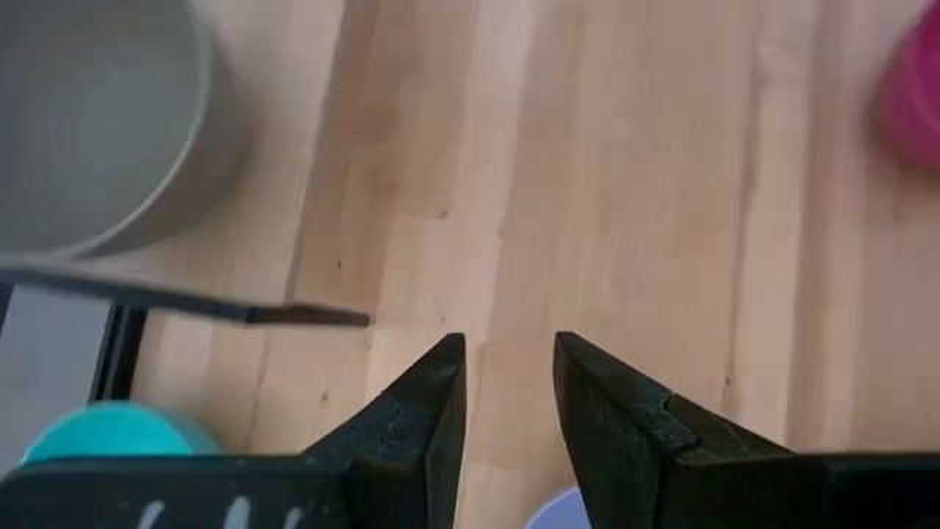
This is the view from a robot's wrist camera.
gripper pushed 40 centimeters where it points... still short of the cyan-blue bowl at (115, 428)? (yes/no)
No.
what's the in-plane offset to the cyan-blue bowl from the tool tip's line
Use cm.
28.3 left, then 18.0 down
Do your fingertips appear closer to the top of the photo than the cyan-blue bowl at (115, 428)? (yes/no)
Yes.
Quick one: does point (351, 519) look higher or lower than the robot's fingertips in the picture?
Lower.
